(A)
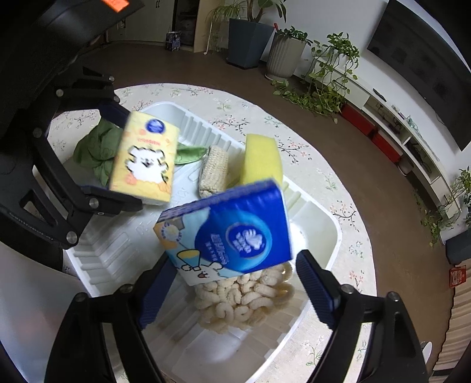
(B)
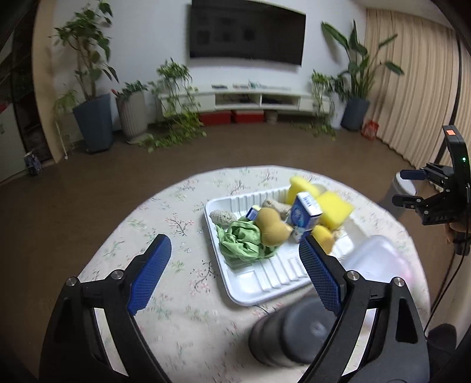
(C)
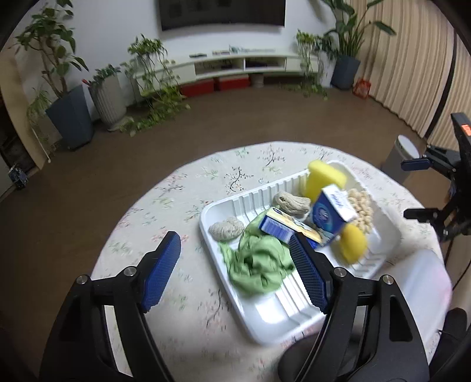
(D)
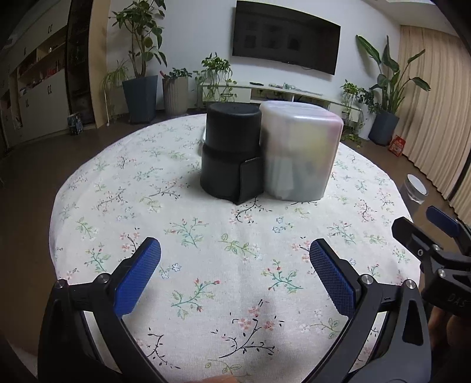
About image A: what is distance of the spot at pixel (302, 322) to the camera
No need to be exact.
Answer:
5 inches
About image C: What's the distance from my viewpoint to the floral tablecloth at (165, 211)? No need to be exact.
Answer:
11 inches
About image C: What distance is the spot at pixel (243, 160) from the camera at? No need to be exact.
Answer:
14 inches
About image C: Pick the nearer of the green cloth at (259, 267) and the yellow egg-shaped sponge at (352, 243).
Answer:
the green cloth
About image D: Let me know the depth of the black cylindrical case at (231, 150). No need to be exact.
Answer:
8 inches
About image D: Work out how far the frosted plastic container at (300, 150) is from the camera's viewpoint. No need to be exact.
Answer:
8 inches
